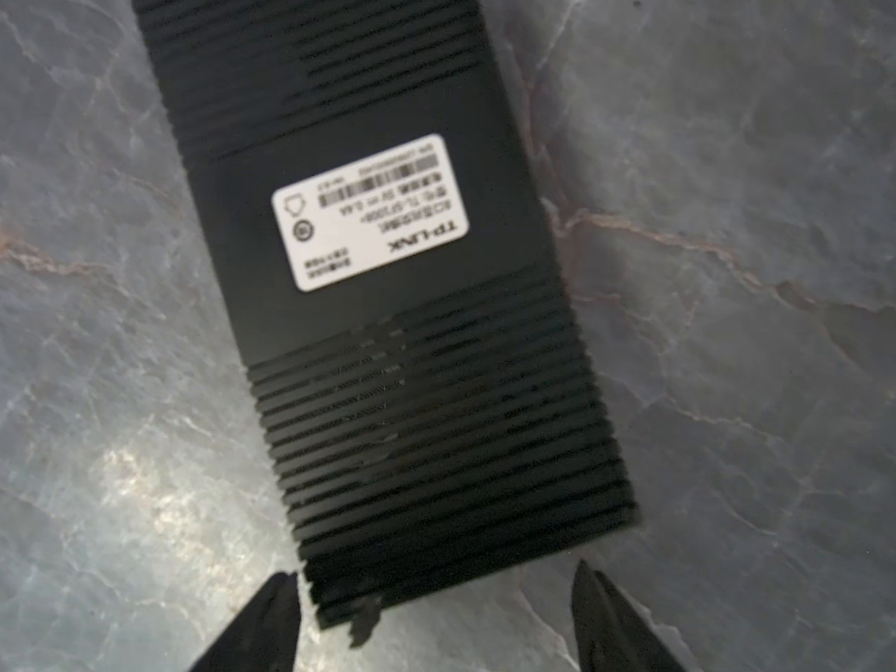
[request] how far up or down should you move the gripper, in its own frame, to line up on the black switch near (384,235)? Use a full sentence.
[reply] The TCP, moving up or down in the end effector's frame to center on the black switch near (384,235), needs to go 6.2 centimeters up.
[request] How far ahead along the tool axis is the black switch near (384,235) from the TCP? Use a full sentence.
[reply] Along where the gripper points, the separation between its tips and the black switch near (384,235) is 2.9 centimeters.
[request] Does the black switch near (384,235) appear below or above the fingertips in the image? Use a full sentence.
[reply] In the image, the black switch near (384,235) is above the fingertips.
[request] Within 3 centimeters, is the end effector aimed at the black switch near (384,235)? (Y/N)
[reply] N
